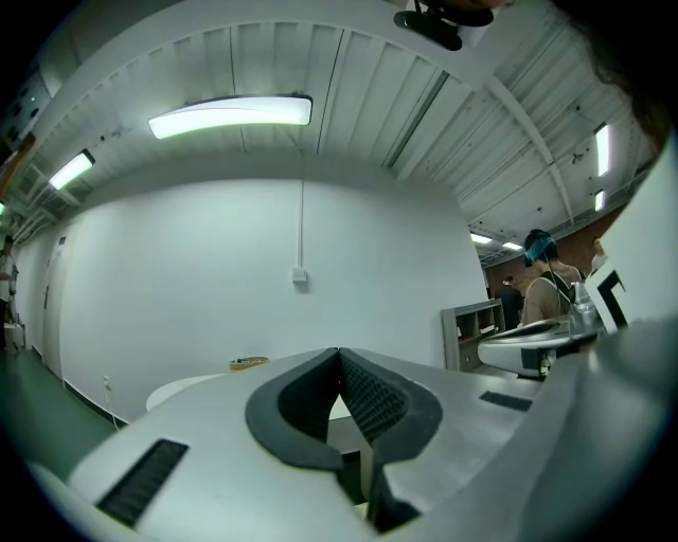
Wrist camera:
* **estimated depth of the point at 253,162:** 1.5 metres
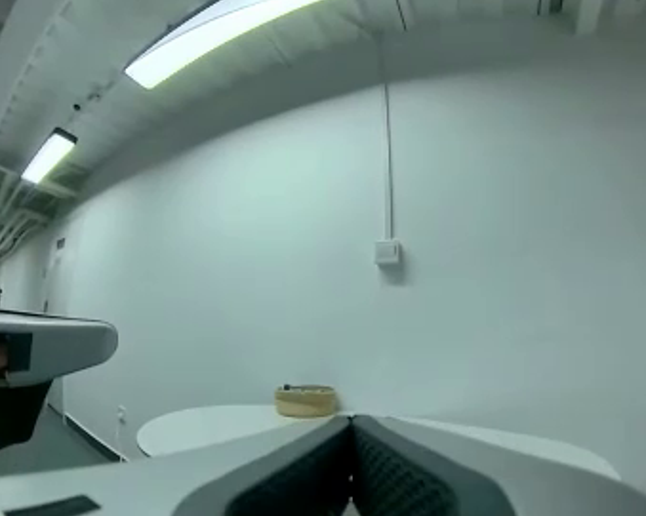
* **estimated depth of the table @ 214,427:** 0.8 metres
